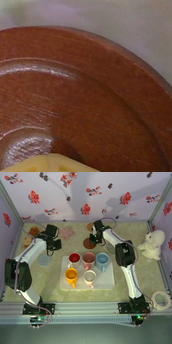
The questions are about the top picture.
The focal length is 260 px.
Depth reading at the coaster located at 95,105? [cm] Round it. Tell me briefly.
About 8 cm.
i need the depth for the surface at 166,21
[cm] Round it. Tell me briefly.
Depth: 8 cm.
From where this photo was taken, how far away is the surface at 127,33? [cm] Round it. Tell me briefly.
8 cm.
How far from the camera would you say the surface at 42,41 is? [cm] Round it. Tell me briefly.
Looks like 8 cm.
